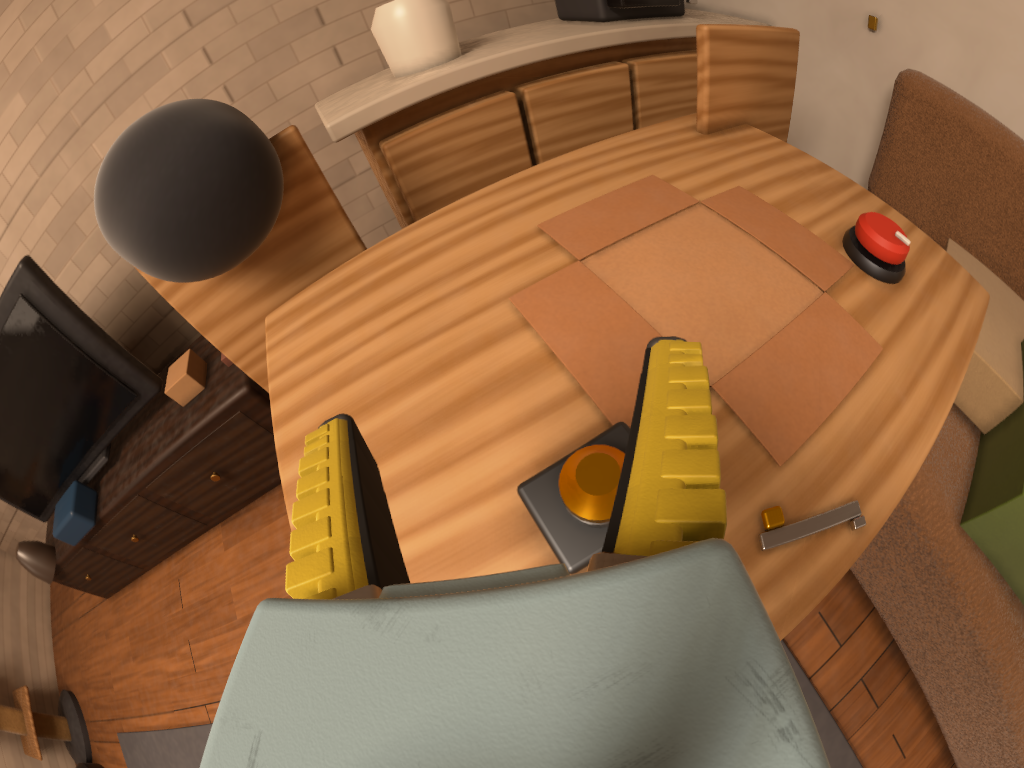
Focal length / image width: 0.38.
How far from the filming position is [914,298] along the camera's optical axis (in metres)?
0.318

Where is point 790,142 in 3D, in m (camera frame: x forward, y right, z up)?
(1.065, 1.108, 0.961)

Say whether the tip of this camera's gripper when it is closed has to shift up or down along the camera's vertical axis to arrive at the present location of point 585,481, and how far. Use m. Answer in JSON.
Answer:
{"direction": "down", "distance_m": 0.050}

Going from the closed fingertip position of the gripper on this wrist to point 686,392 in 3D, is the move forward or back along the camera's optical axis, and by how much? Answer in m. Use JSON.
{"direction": "back", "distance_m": 0.047}

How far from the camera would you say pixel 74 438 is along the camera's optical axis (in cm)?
71.5

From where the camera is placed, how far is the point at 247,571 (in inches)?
42.42

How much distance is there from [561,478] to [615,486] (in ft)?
0.128

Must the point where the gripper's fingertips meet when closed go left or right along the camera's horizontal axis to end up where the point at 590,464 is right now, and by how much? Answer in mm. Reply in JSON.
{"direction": "right", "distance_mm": 53}

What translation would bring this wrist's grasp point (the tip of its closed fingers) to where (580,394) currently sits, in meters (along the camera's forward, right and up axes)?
(0.223, 0.068, 0.000)

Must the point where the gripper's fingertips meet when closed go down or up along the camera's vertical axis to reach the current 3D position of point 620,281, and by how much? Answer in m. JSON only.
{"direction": "up", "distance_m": 0.126}

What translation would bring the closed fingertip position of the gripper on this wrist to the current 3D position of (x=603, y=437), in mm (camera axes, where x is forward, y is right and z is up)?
(148, 73, -31)

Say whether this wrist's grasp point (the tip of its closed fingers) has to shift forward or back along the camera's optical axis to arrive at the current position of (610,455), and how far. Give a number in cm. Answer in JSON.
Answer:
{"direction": "forward", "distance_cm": 9.6}

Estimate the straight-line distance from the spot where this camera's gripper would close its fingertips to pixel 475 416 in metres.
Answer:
0.238

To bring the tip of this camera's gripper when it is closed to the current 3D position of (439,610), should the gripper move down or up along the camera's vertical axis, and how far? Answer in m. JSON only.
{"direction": "down", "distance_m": 0.021}

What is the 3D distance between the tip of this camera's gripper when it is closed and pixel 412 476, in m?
0.246

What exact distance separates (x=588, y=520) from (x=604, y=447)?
0.049 meters

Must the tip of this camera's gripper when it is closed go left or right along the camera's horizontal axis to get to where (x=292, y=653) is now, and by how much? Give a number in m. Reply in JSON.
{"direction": "left", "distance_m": 0.028}

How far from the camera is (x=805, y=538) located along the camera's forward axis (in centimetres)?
24.3

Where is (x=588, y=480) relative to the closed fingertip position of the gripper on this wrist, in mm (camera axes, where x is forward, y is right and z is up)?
(90, 51, -49)

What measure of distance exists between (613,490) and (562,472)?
0.039m
